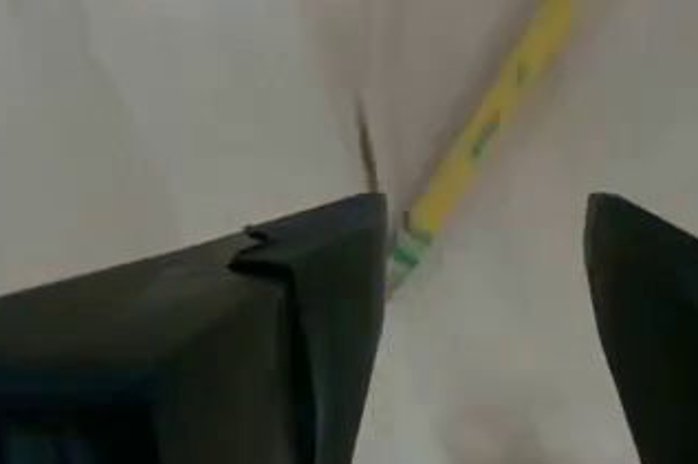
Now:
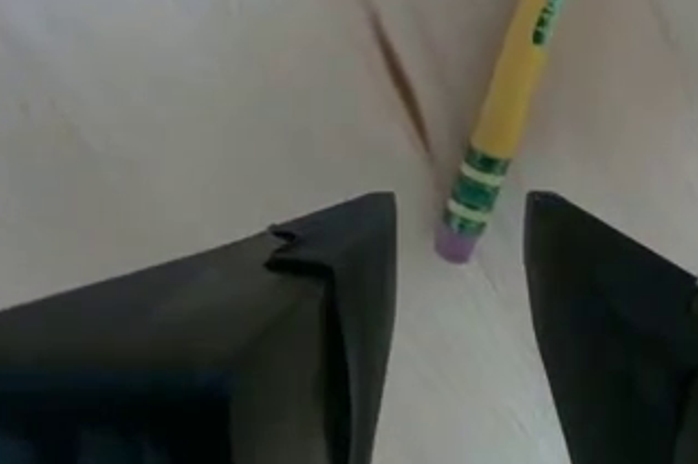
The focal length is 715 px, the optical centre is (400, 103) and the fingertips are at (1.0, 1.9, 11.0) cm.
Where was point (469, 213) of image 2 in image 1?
[397, 267]
